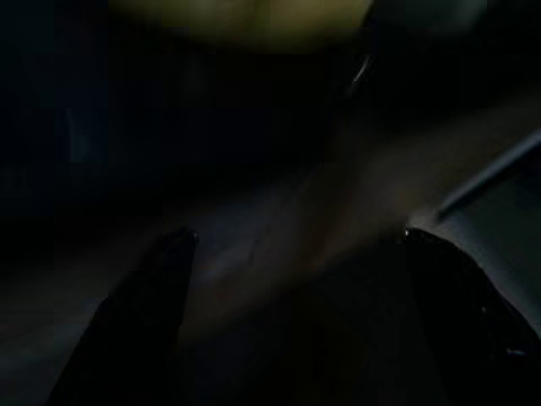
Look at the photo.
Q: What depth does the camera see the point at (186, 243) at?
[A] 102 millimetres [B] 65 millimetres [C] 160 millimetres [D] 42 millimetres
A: [A] 102 millimetres
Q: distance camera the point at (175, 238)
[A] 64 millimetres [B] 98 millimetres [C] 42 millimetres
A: [B] 98 millimetres
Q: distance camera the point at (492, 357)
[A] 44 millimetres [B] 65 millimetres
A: [B] 65 millimetres
